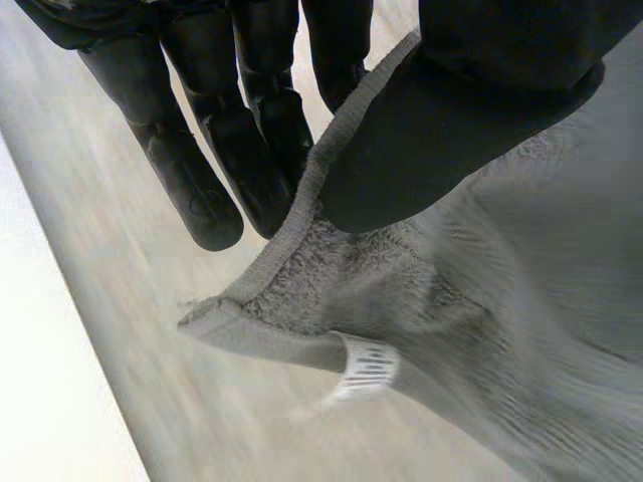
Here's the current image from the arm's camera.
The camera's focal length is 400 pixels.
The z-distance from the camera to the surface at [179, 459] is 19.4 inches.
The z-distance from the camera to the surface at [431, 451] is 18.9 inches.
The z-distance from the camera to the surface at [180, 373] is 19.9 inches.
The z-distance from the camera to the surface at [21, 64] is 22.3 inches.
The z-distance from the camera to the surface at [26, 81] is 22.2 inches.
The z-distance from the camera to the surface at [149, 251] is 20.7 inches.
